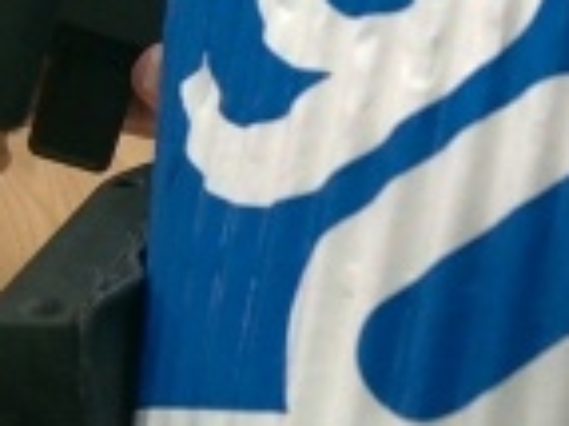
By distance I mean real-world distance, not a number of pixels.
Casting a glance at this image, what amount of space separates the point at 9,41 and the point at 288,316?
45 millimetres

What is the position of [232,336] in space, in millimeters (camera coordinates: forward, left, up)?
(64, 3, -9)

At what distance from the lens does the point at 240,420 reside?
6.3 cm

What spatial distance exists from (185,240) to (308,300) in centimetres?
1.3

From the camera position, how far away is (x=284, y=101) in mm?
62

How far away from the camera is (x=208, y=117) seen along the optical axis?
0.067 m

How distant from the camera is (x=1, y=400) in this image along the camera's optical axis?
2.79 inches

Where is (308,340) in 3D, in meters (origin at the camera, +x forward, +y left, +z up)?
(0.060, -0.002, -0.009)

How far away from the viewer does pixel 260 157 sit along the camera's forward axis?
0.063 meters

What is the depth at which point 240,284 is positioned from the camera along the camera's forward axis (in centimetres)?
6.3

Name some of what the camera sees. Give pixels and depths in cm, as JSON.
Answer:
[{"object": "cup", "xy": [527, 181], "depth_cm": 5.4}]

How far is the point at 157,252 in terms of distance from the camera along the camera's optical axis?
0.238 feet

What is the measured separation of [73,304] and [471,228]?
1.28 inches

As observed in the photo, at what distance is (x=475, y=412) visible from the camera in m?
0.055
